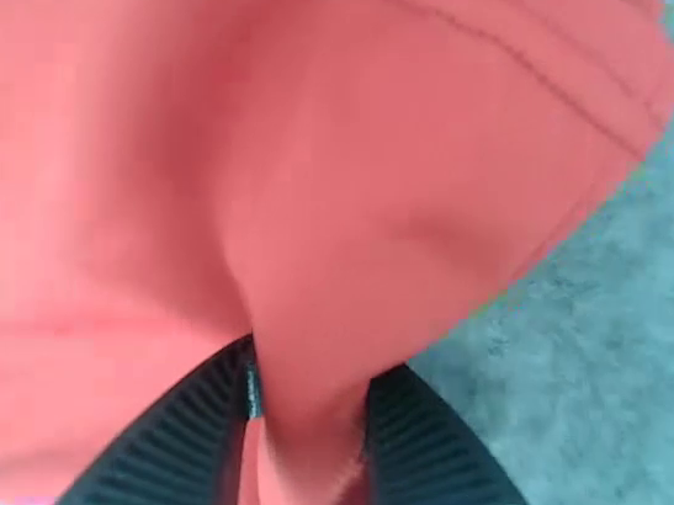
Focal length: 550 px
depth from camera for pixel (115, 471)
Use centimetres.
8.6 cm
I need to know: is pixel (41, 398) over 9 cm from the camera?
yes
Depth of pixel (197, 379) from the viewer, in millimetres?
112 mm
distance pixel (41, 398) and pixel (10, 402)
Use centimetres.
1.0 cm
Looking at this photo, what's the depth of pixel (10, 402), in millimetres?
158 mm
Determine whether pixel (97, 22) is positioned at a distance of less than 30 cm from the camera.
yes
